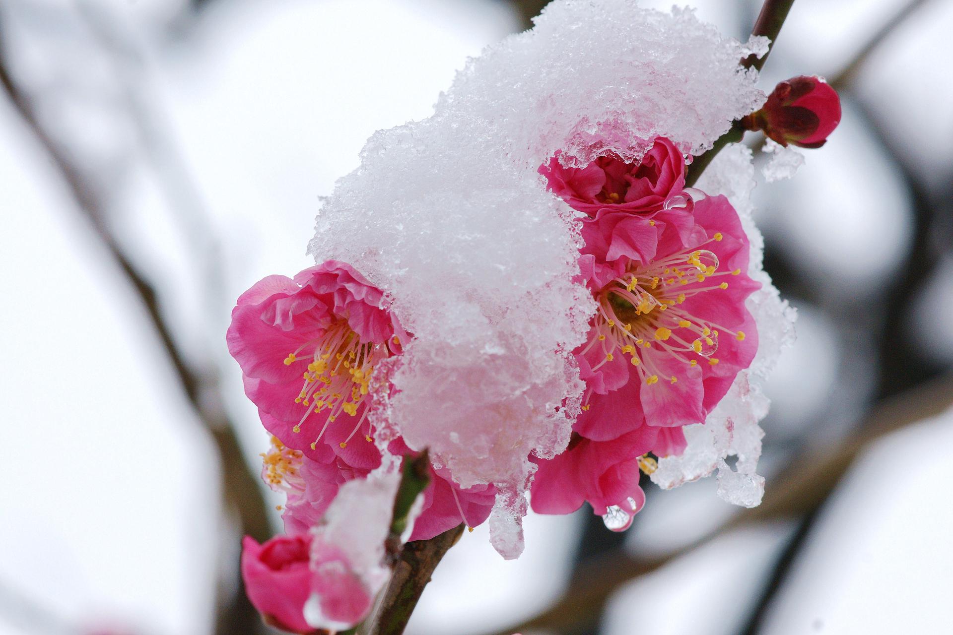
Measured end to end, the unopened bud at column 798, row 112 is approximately 11 millimetres.
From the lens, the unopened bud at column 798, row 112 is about 131 millimetres away.
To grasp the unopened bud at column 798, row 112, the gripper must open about 8 millimetres.
